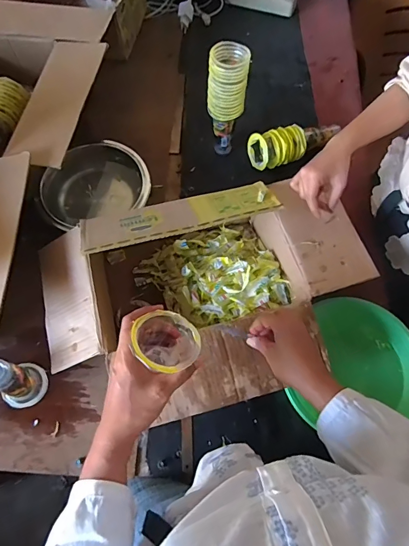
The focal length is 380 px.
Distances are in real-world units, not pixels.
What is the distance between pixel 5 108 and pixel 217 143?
0.478 meters

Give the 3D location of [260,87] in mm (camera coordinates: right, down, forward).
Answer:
(140, -459, 952)

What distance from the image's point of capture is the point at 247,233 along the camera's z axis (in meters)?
0.803

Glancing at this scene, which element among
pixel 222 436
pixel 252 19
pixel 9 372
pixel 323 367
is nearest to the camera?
pixel 323 367

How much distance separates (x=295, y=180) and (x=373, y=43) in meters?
0.981

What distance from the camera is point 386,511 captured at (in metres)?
0.241

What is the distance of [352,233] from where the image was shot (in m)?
0.665

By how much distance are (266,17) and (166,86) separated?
1.198 ft

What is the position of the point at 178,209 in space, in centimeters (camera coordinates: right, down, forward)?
(-4.4, -11.0, 66.2)

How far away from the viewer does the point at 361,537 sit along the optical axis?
0.230m

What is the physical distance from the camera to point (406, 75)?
0.654 meters

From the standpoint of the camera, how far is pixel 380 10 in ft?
4.117

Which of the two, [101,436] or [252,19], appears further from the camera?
[252,19]

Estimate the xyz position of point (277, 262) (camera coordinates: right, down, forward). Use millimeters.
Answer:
(136, -20, 711)

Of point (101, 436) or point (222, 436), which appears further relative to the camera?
point (222, 436)

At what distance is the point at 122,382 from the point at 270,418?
39.3 centimetres

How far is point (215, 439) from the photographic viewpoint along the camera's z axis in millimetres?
661

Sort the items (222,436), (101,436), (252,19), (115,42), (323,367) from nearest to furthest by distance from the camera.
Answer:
(101,436), (323,367), (222,436), (115,42), (252,19)

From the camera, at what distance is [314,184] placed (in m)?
0.631

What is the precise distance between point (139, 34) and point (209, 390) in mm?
948

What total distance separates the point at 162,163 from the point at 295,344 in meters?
0.587

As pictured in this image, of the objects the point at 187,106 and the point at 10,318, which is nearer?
the point at 10,318

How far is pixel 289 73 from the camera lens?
0.983 meters
